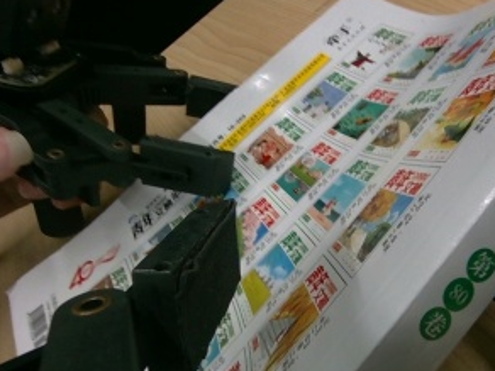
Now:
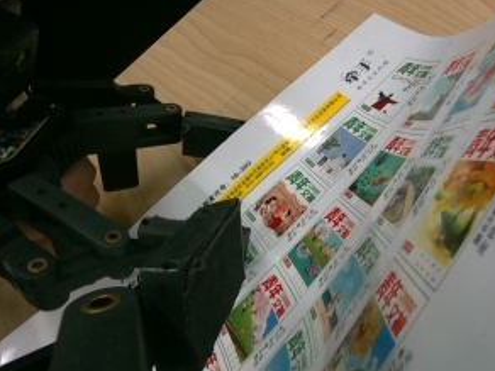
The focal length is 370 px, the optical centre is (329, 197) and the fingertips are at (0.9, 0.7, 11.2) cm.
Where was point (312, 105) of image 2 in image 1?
[298, 65]
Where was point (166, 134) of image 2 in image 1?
[173, 96]
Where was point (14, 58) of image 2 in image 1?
[52, 3]
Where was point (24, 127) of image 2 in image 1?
[54, 65]
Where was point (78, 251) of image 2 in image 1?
[90, 156]
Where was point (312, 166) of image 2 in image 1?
[298, 113]
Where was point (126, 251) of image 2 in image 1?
[128, 158]
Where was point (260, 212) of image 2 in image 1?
[252, 153]
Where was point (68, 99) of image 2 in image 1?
[91, 55]
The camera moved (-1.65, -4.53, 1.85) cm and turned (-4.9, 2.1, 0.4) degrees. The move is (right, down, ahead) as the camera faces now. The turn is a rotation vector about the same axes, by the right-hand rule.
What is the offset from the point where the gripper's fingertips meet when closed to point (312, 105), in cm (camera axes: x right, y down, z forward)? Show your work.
Same point in image 1: (298, 65)
Lens distortion: small
With the camera's turn undone = (298, 65) rotated by (4.9, -2.1, -0.4) degrees = (282, 28)
Shift in y = 28 - 105 = -77 px
Pixels from centre = 28 - 197 = -169 px
Depth = (focal length * move down - pixels from centre * move ahead) / shift = (370 * (-4.53) - (-169) * 1.85) / (-77) = (-1676.1 - (-312.65)) / (-77) = -1363.45 / (-77) = 17.7 cm
Right of the camera = (x - centre x) * depth / focal length = (312 - 329) * 17.7 / 370 = -0.8 cm
Down from the camera = (y - centre y) * depth / focal length = (105 - 197) * 17.7 / 370 = -4.4 cm
From the fingertips = (right, down, depth) - fingertips = (-0.8, -4.4, 17.7) - (0.9, 0.7, 11.2) = (-1.7, -5.1, 6.5) cm
If I closed now, would that point be between the fingertips? no
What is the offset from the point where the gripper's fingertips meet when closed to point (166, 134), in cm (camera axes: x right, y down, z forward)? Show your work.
Same point in image 1: (173, 96)
Lens distortion: small
With the camera's turn undone = (173, 96) rotated by (4.9, -2.1, -0.4) degrees = (151, 60)
Shift in y = 60 - 134 = -74 px
Pixels from centre = 60 - 197 = -137 px
Depth = (focal length * move down - pixels from centre * move ahead) / shift = (370 * (-4.53) - (-137) * 1.85) / (-74) = (-1676.1 - (-253.45)) / (-74) = -1422.65 / (-74) = 19.2 cm
Right of the camera = (x - centre x) * depth / focal length = (166 - 329) * 19.2 / 370 = -8.5 cm
Down from the camera = (y - centre y) * depth / focal length = (134 - 197) * 19.2 / 370 = -3.3 cm
From the fingertips = (right, down, depth) - fingertips = (-8.5, -3.3, 19.2) - (0.9, 0.7, 11.2) = (-9.4, -4.0, 8.0) cm
If I closed now, would that point be between the fingertips? no
